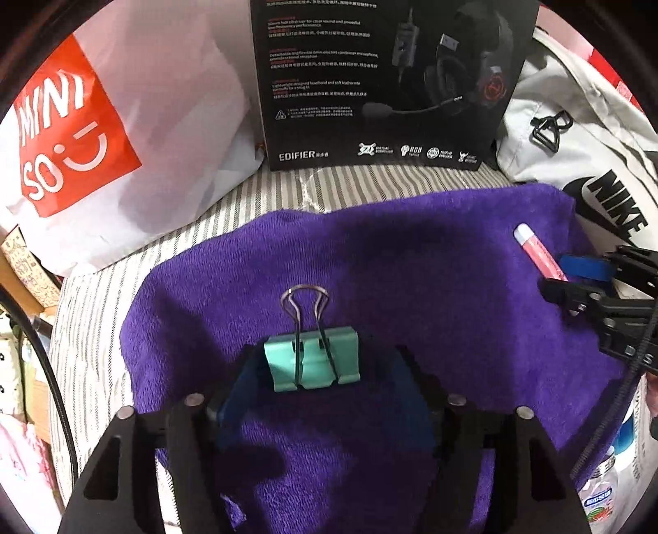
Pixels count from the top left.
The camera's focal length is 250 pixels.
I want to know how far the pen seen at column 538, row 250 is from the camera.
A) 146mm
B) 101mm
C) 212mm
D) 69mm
A) 146mm

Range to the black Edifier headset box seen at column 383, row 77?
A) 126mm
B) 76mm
A) 126mm

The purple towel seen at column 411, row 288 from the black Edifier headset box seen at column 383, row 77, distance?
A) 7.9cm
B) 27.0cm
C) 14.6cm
C) 14.6cm

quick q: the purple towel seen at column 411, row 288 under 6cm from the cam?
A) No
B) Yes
A) No

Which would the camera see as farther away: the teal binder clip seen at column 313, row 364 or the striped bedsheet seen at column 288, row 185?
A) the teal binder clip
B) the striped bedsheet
B) the striped bedsheet

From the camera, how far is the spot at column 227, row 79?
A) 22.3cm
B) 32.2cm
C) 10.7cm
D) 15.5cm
C) 10.7cm

